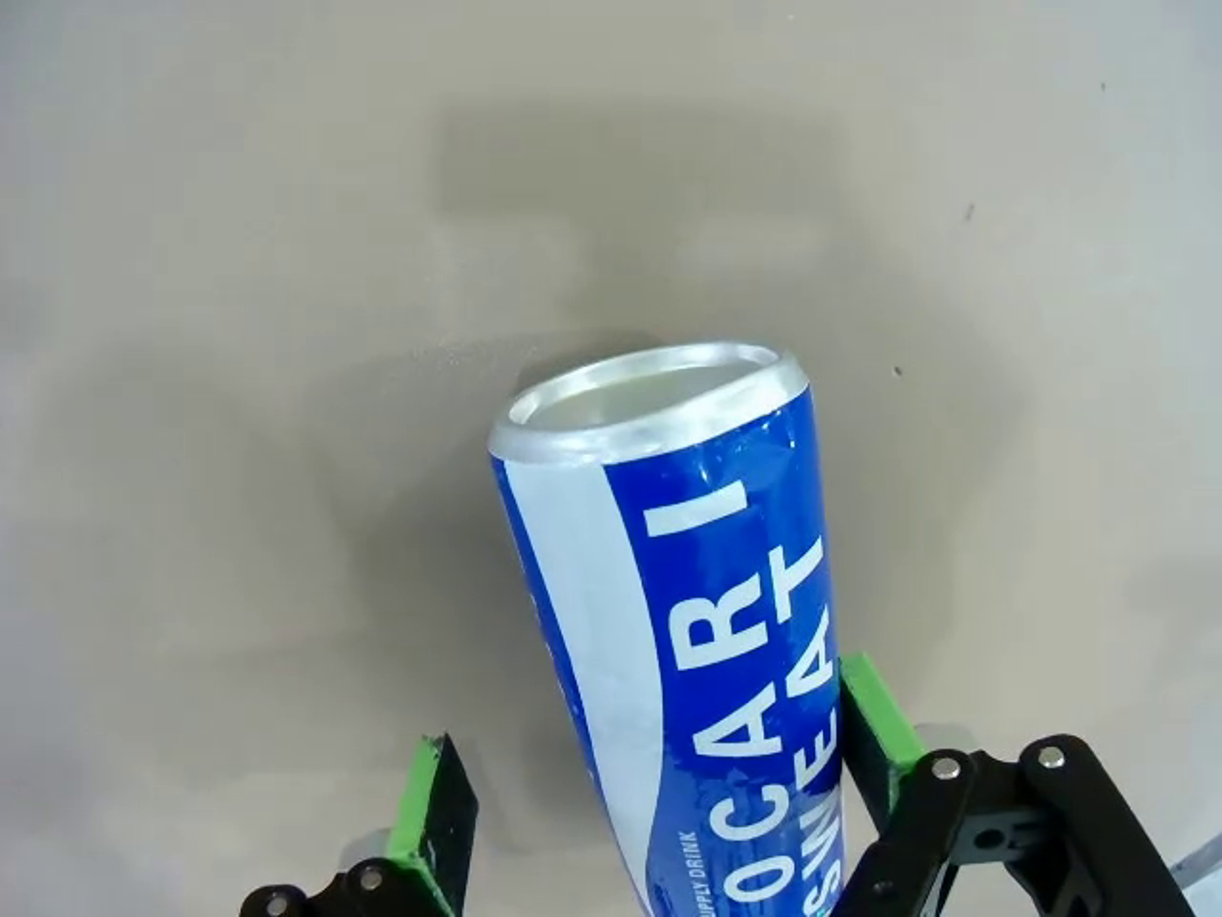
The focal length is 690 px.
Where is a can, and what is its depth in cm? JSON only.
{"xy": [655, 469], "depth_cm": 9.1}
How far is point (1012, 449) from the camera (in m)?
0.151
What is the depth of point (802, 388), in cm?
9.4
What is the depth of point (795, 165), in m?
0.120
